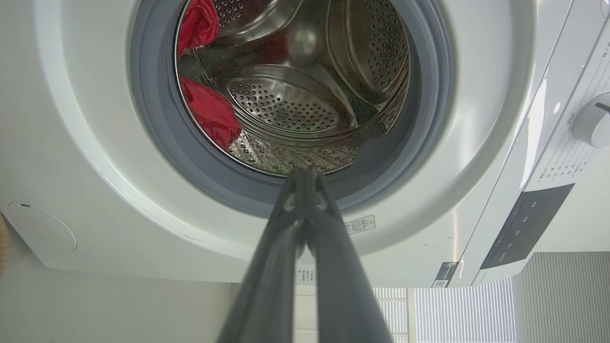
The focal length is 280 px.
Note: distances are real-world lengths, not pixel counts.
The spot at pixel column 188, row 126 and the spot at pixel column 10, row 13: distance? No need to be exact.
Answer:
207 millimeters
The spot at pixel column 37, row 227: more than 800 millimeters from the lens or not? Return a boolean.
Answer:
False
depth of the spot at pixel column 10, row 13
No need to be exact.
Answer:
250 millimeters
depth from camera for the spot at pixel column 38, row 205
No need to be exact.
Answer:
400 millimeters
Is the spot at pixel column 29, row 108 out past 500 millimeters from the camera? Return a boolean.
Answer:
False
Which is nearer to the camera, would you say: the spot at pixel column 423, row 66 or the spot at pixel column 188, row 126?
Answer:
The spot at pixel column 423, row 66
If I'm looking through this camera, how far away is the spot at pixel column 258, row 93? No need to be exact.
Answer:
694 millimeters
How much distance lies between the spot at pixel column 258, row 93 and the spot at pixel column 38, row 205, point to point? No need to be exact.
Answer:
468 millimeters
